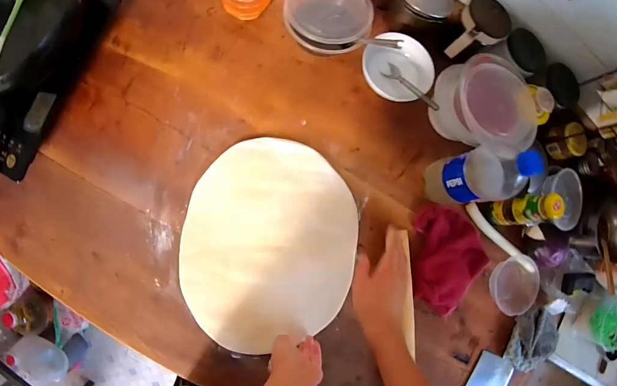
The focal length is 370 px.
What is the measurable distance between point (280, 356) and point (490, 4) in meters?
0.655

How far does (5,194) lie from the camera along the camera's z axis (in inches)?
20.61

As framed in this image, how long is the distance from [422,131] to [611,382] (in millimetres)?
869

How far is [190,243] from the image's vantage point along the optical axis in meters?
0.562

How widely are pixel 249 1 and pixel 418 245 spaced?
19.59 inches

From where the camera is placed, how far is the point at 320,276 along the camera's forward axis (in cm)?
58.5

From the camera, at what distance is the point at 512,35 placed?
1.791 feet

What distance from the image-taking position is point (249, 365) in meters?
0.561

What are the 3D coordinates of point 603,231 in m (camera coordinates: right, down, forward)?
(0.624, 0.061, 0.607)

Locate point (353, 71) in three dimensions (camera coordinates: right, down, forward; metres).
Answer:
(0.077, -0.215, 0.627)

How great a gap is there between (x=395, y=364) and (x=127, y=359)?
1.124 metres

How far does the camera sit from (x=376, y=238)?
610 mm

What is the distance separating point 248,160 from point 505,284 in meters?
0.545

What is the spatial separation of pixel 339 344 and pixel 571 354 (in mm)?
598

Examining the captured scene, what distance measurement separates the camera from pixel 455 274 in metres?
0.611

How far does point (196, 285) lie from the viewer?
55.9cm

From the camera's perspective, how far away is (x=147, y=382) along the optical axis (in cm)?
114.1

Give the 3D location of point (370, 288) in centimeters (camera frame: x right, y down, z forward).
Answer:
(8.5, 13.0, 49.6)
